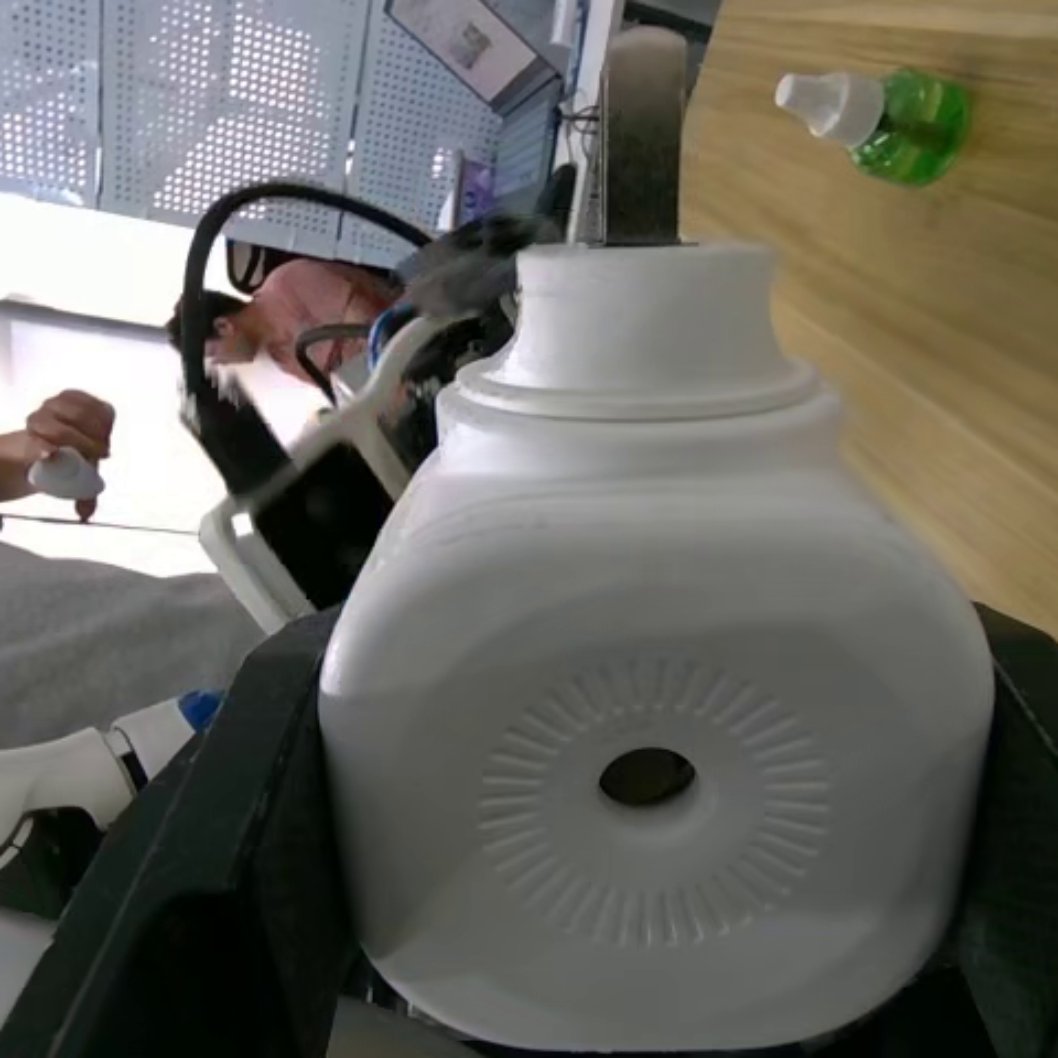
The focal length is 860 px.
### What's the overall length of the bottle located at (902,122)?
Best guess, 0.08 metres.

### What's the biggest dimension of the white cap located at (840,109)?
close to 0.04 metres

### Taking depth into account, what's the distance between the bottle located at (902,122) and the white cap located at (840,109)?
Close to 0.03 metres.

